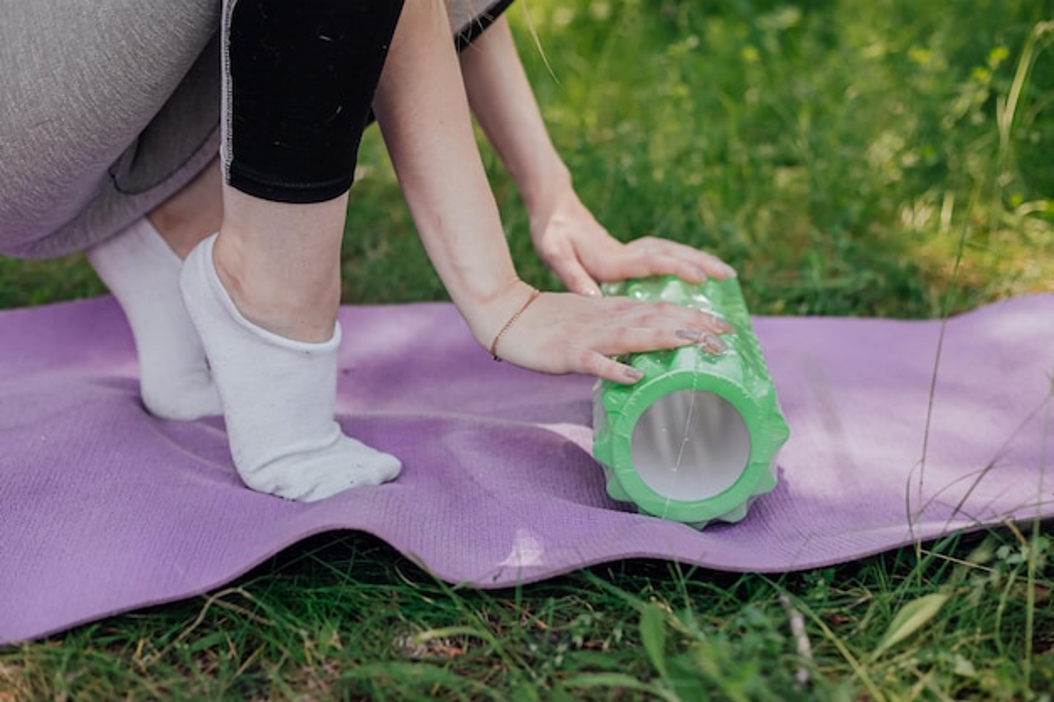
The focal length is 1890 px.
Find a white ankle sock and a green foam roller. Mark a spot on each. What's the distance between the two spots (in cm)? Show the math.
White ankle sock: at (276, 398), depth ≈ 136.3 cm
Green foam roller: at (691, 416), depth ≈ 137.5 cm
Offset in the image plane ≈ 30.0 cm
Depth offset = 137.5 - 136.3 = 1.2 cm
Straight-line distance = √(offset in the image plane² + depth offset²) = √(30.0² + 1.2²) = 30.0 cm
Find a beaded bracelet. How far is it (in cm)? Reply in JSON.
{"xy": [511, 322], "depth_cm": 140.2}
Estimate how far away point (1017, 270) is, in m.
1.848
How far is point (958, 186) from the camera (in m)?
2.012
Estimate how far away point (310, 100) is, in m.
1.261
